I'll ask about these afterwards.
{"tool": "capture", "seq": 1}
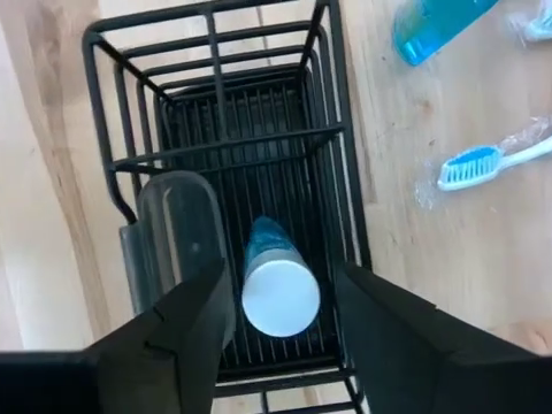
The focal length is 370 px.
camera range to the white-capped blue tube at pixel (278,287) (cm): 13
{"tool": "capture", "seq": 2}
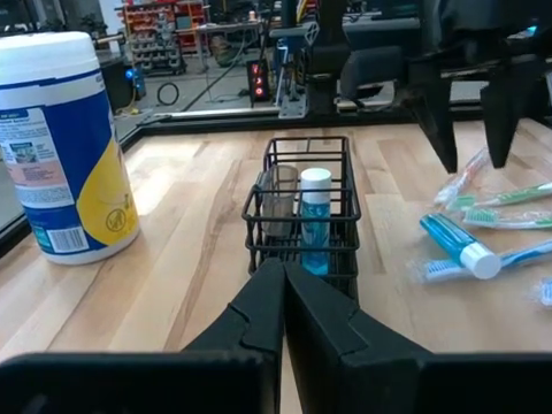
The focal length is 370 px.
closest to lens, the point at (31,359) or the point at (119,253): point at (31,359)
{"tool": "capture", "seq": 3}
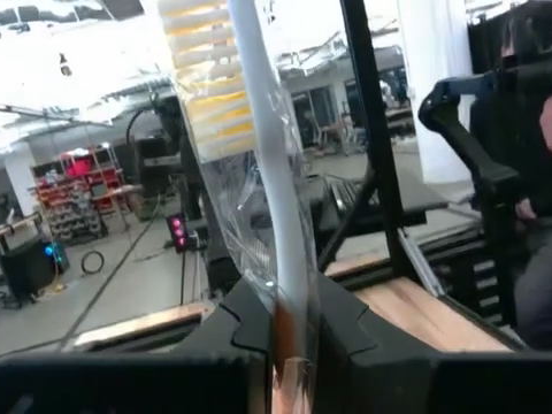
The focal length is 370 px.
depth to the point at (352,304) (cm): 8
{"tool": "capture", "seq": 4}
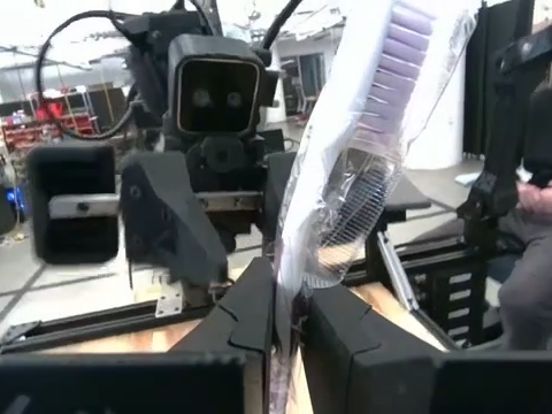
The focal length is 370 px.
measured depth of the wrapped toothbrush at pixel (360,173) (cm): 9
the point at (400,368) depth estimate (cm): 5
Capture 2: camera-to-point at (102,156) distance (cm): 35
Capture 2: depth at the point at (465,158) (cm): 56
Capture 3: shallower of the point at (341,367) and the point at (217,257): point at (341,367)
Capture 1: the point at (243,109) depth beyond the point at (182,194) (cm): 9
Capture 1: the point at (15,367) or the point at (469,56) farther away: point at (469,56)
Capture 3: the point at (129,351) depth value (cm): 76
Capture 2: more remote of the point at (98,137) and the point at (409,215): point at (409,215)
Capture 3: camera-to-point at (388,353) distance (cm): 6
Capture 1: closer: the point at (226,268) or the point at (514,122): point at (226,268)
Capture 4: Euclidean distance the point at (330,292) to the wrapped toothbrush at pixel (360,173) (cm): 3
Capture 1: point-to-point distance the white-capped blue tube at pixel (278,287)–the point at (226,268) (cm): 3
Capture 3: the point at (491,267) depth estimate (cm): 85
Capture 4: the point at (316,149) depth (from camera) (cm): 9
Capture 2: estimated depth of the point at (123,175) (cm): 39
